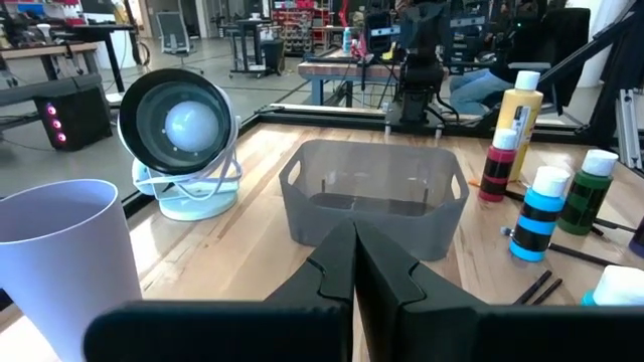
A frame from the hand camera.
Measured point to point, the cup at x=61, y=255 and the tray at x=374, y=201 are 35.7 centimetres apart.
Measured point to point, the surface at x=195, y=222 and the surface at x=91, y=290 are 21.2 centimetres apart.
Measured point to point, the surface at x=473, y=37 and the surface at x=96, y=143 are 367.5 centimetres apart.
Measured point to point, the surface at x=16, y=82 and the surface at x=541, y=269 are 418.4 centimetres apart.
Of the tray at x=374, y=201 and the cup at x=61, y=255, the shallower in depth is the cup.
